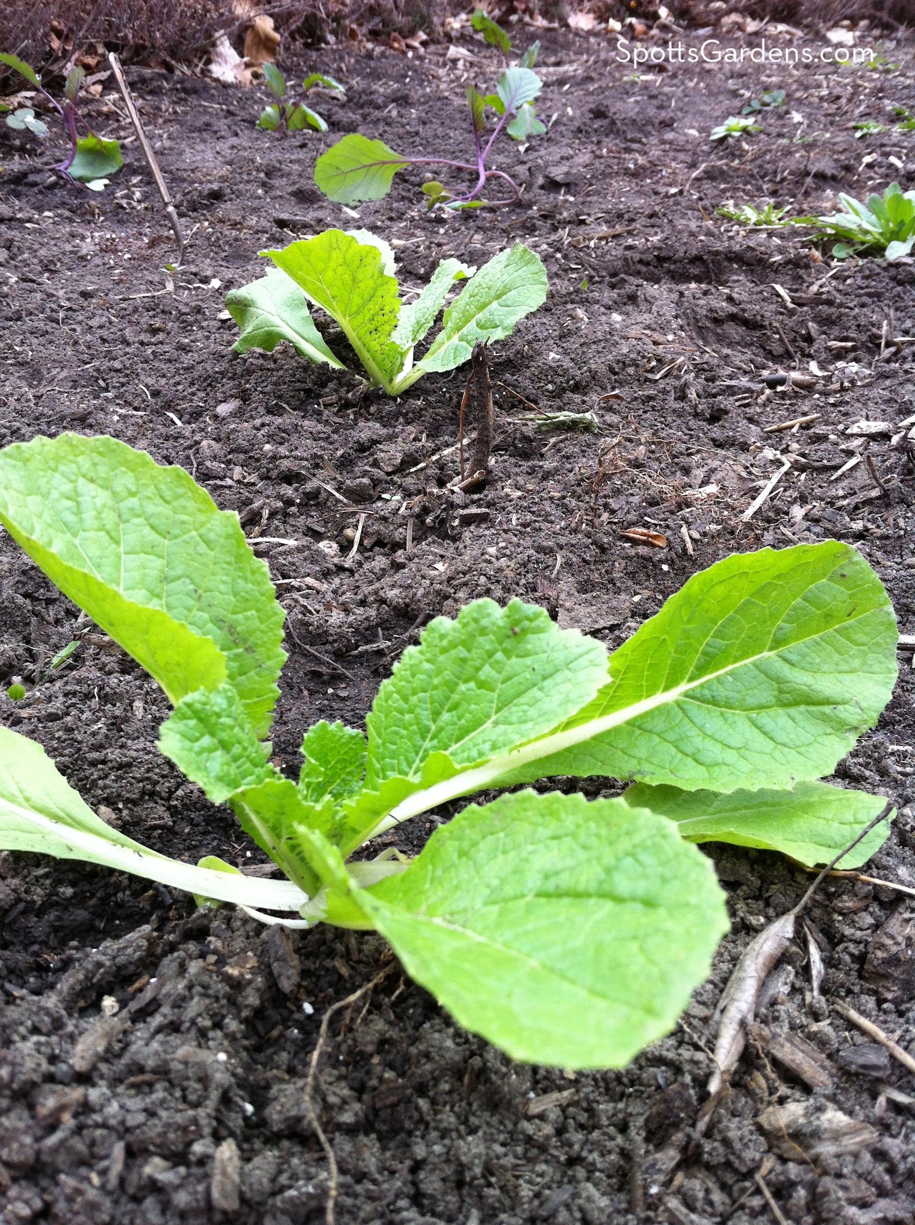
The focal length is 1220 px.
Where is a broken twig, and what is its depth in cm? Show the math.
Pixel: (147, 152)
Opposite edges: (113, 52), (179, 265)
Span in the image = √((179 − 113)² + (265 − 52)²) = 223 px
True span ≈ 12.6 cm
Distance = focal length × true span / span in the image = 1220 × 12.6 / 223 = 68.9 cm
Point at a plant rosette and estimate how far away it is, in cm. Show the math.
Pixel: (380, 305)
Opposite edges: (226, 303), (539, 305)
Span in the image = √((539 − 226)² + (305 − 303)²) = 313 px
True span ≈ 16.2 cm
Distance = focal length × true span / span in the image = 1220 × 16.2 / 313 = 63.1 cm
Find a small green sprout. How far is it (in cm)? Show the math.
Pixel: (295, 108)
Opposite edges: (257, 120), (339, 83)
Span in the image = √((339 − 257)² + (120 − 83)²) = 90 px
True span ≈ 7.2 cm
Distance = focal length × true span / span in the image = 1220 × 7.2 / 90 = 97.6 cm
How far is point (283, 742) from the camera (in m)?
0.482
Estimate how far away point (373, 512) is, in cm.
58.2
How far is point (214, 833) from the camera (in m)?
0.455
